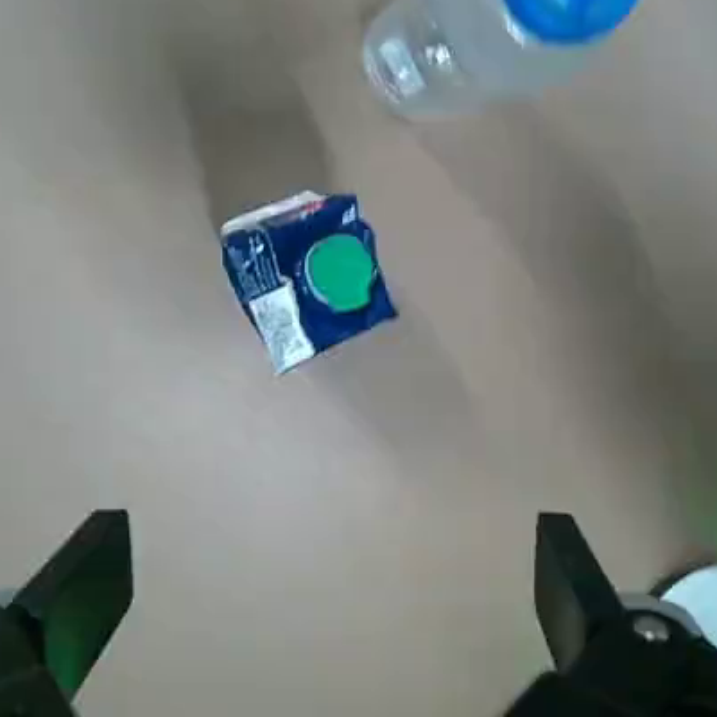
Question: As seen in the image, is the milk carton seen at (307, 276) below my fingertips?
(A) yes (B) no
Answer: B

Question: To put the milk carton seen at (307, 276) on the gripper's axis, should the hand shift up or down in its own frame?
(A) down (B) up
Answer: B

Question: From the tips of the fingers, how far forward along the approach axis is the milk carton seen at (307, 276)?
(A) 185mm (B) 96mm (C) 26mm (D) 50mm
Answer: A

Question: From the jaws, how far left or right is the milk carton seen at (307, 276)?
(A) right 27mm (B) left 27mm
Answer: B

